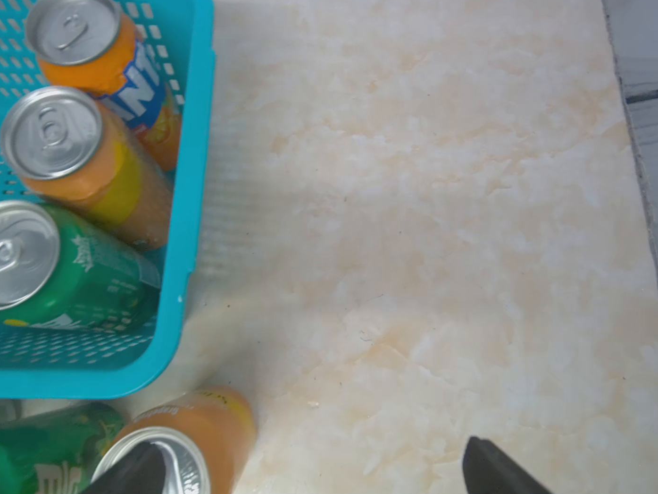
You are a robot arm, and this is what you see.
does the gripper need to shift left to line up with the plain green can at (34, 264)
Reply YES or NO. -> YES
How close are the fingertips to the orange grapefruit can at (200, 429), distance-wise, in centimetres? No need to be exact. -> About 9 cm.
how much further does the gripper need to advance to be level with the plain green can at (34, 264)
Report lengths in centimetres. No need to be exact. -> About 8 cm along the axis.
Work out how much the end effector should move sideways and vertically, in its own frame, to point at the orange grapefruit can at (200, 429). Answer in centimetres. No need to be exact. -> Go 6 cm left and 5 cm down.
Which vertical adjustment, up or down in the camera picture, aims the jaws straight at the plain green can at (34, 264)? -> Go up.
